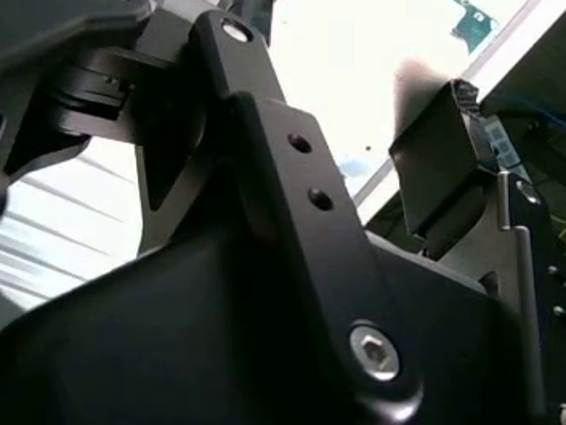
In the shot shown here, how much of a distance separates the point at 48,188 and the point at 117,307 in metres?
0.42

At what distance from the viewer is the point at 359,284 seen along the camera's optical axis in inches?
3.00

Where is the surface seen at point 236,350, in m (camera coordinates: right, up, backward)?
(-0.005, -0.015, -0.072)

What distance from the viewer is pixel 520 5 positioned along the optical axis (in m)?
0.35

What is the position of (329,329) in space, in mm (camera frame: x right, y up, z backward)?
(5, -12, -68)

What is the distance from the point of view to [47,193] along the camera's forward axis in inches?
18.39

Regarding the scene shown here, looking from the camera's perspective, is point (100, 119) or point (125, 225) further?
point (125, 225)

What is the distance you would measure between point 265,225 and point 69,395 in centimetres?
3.2

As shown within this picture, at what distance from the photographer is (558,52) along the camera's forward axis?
1.23 meters

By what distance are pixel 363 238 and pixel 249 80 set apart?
0.123 ft

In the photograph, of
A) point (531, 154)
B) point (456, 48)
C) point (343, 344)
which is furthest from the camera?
point (531, 154)

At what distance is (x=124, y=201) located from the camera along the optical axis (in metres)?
0.47

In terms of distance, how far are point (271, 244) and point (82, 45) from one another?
4.7 cm

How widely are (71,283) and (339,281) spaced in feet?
1.63

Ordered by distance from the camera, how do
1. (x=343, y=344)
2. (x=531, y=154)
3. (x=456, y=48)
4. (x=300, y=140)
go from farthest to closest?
(x=531, y=154) > (x=456, y=48) > (x=300, y=140) > (x=343, y=344)

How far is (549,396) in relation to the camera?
7.9 centimetres

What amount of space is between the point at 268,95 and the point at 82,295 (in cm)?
4.9

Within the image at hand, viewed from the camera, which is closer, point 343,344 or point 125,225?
point 343,344

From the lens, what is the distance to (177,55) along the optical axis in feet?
0.37

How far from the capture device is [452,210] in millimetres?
141

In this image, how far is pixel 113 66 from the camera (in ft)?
0.35

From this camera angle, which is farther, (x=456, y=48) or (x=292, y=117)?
(x=456, y=48)

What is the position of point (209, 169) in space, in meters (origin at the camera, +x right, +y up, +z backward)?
(-0.011, 0.007, -0.099)
